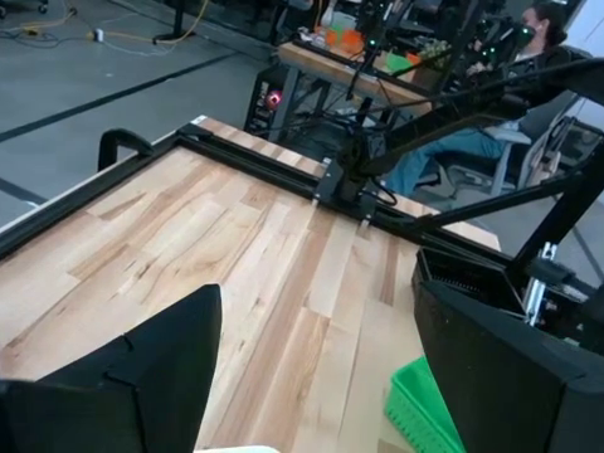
When the spot at x=592, y=252 and the spot at x=43, y=159 are compared by camera distance, the farther is the spot at x=592, y=252.
The spot at x=325, y=403 lies at a distance from the spot at x=234, y=324 of about six inches.
The distance from the camera to the spot at x=325, y=403 is eighteen inches.
From where the picture was taken, the spot at x=281, y=345 is about twenty inches away.
In this photo, of the spot at x=397, y=268 and the spot at x=281, y=161, the one closer to the camera is the spot at x=397, y=268.
In this image, the depth of the spot at x=234, y=324 is roughly twenty inches.
